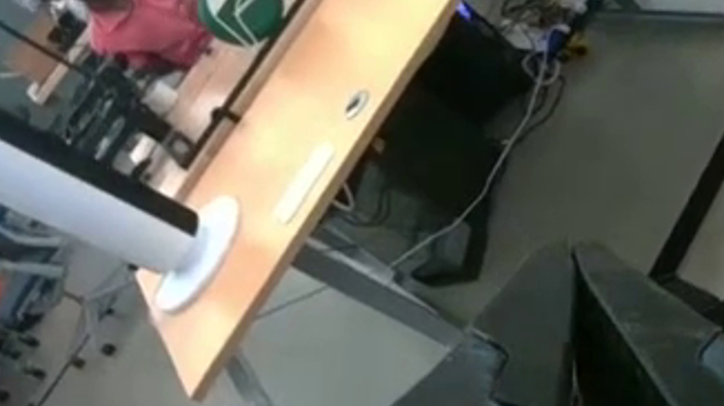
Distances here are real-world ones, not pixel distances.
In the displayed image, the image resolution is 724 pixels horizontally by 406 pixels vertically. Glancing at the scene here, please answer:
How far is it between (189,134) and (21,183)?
73.7 cm

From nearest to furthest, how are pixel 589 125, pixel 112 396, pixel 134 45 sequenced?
pixel 589 125 → pixel 134 45 → pixel 112 396

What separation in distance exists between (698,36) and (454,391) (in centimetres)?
212.8

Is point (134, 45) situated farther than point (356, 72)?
Yes

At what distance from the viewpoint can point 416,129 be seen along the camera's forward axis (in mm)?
2126

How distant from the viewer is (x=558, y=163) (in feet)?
6.952

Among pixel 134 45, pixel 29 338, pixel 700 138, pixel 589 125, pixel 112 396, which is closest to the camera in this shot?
pixel 700 138

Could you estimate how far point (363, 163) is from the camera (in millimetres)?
2034

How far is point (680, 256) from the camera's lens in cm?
163.2

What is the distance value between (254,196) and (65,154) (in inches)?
15.33

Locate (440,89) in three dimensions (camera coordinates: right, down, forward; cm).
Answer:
(26.0, -37.0, 233.5)

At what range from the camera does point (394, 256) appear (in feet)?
7.316

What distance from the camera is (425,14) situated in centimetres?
154.4

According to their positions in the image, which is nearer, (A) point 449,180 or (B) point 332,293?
(A) point 449,180

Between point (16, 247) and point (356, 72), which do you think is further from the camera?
point (16, 247)

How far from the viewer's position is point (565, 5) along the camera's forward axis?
239.2cm

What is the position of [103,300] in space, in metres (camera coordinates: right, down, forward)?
(-1.438, 0.545, 4.530)

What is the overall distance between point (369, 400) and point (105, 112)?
4.132ft

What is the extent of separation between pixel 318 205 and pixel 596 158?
3.014ft

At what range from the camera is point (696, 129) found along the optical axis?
69.20 inches

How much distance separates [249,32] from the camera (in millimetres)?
2156

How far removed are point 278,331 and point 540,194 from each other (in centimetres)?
129.0

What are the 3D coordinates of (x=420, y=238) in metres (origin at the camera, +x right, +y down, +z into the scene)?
(0.185, 0.107, 2.218)
